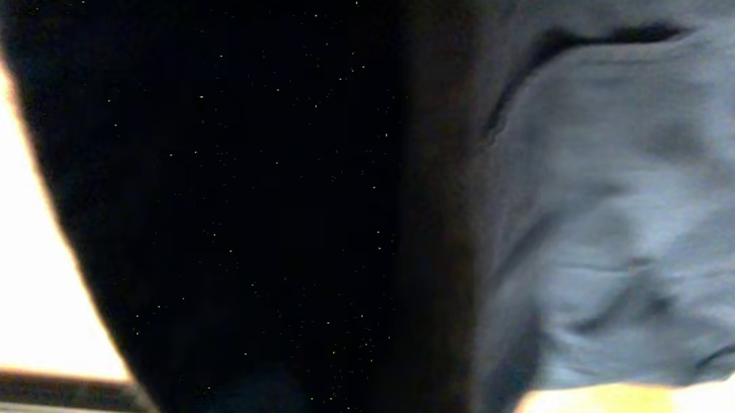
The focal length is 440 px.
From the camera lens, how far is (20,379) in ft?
0.938

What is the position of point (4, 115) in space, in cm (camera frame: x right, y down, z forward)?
(-15.5, -3.9, 18.8)

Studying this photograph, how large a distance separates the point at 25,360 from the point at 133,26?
9.25 inches

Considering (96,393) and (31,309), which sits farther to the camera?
(96,393)

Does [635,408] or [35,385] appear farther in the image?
[635,408]

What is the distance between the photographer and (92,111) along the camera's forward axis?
18.7cm

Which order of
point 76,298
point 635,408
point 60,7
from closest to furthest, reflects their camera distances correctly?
point 60,7 → point 76,298 → point 635,408

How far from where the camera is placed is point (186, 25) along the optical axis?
0.173m

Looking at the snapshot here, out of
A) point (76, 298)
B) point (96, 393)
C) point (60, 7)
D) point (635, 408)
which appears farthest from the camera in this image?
point (635, 408)

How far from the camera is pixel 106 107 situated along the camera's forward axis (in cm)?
18.6

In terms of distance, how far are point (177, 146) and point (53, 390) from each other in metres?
0.215

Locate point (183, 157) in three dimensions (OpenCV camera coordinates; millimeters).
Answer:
(-83, -22, 200)

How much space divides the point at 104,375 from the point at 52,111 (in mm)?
193

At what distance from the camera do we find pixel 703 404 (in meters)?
0.445

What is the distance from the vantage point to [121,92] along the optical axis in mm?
184

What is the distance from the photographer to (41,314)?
0.255 meters

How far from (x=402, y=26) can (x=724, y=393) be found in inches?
19.89

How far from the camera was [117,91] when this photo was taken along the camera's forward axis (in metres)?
0.183

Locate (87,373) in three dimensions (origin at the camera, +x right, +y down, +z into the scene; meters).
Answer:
(-0.187, 0.111, 0.290)

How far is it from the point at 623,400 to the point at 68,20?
504mm

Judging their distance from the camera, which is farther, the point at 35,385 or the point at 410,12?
the point at 35,385

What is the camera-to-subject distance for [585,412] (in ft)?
1.352

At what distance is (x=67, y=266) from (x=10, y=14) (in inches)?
5.10
